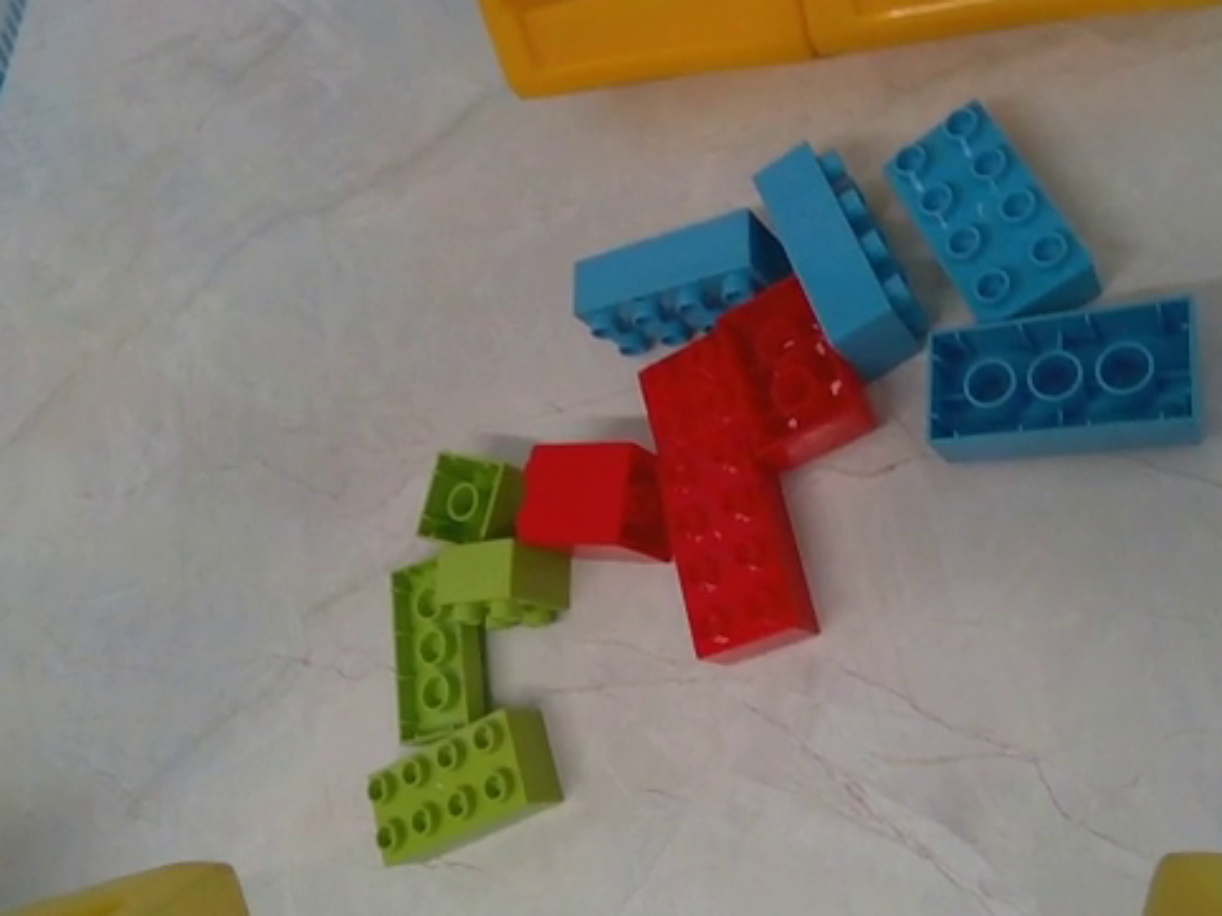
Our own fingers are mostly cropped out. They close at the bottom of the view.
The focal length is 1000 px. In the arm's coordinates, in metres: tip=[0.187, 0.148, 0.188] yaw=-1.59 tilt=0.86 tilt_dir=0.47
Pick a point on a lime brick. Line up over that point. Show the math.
Lime brick: pixel (481, 778)
Going straight down, the gripper lands at: (1044, 848)
Offset right in the picture ≈ -0.163 m
Offset up in the picture ≈ 0.022 m
Picture right, in the arm's axes = (cos(yaw), sin(yaw)) = (cos(-1.59), sin(-1.59)) = (-0.019, -1.000)
Picture up, in the arm's axes = (-sin(yaw), cos(yaw)) = (1.000, -0.019)
Move = offset right × picture right + offset up × picture up = -0.163 × (-0.019, -1.000) + 0.022 × (1.000, -0.019) = (0.025, 0.163) m
Goal = tip + move = (0.187, 0.148) + (0.025, 0.163) = (0.212, 0.311) m
Distance to move = √(0.025² + 0.163²) = 0.165 m
Lined up before moving (within 0.02 m)? 0.165 ≥ 0.02, so no
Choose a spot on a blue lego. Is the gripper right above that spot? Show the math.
Blue lego: pixel (1106, 378)
Going straight down, the gripper lands at: (1044, 848)
Offset right in the picture ≈ 0.030 m
Offset up in the picture ≈ 0.113 m
Picture right, in the arm's axes = (cos(yaw), sin(yaw)) = (cos(-1.59), sin(-1.59)) = (-0.019, -1.000)
Picture up, in the arm's axes = (-sin(yaw), cos(yaw)) = (1.000, -0.019)
Move = offset right × picture right + offset up × picture up = 0.030 × (-0.019, -1.000) + 0.113 × (1.000, -0.019) = (0.112, -0.032) m
Goal = tip + move = (0.187, 0.148) + (0.112, -0.032) = (0.299, 0.116) m
Distance to move = √(0.112² + (-0.032)²) = 0.116 m
Lined up (within 0.02 m)? 0.116 ≥ 0.02, so no
